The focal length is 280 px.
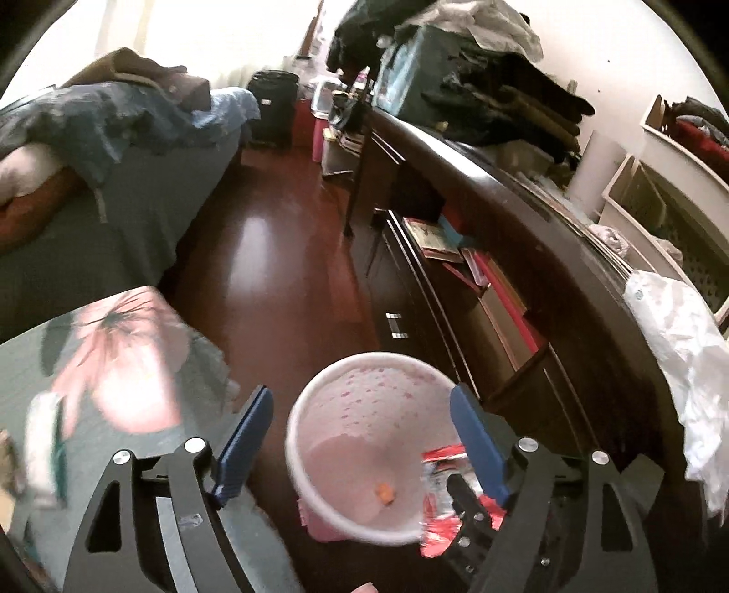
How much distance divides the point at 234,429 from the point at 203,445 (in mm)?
14

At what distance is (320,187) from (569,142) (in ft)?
5.243

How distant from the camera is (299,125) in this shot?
2025mm

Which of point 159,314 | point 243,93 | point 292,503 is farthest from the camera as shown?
point 243,93

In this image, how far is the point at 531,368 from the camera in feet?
0.981

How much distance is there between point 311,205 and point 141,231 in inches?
44.59

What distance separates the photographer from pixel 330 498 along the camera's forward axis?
0.378 m

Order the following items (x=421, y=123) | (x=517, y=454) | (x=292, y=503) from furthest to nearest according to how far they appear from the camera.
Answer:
(x=421, y=123) → (x=292, y=503) → (x=517, y=454)

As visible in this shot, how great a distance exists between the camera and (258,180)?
161.7 cm

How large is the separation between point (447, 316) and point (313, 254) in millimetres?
828

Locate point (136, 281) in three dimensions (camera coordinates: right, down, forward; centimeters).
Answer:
(-53.3, -7.6, 50.4)

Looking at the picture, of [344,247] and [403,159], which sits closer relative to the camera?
[403,159]

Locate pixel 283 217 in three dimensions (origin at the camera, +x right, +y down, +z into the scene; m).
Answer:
(-0.402, -0.503, 1.366)

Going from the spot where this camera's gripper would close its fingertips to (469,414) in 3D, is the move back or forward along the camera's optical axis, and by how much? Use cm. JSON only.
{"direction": "back", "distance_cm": 3.5}

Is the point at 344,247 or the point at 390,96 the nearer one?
the point at 390,96

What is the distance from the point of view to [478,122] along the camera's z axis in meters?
0.379

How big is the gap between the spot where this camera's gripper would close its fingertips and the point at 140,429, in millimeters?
158

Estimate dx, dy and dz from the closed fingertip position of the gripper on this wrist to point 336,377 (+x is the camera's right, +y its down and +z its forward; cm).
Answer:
(-2.8, 3.8, 18.3)

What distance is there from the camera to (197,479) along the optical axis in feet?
0.188

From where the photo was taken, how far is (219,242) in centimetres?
111.3

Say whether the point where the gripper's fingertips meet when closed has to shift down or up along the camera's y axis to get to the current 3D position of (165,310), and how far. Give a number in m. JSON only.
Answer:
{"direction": "up", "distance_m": 0.038}

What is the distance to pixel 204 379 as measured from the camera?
0.291 metres

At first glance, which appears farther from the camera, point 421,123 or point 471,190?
point 421,123

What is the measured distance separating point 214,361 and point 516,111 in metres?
0.616

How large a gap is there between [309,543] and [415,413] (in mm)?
428

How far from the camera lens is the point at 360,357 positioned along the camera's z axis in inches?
12.66

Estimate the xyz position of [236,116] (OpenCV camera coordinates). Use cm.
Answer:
(-62.9, -100.2, 105.4)
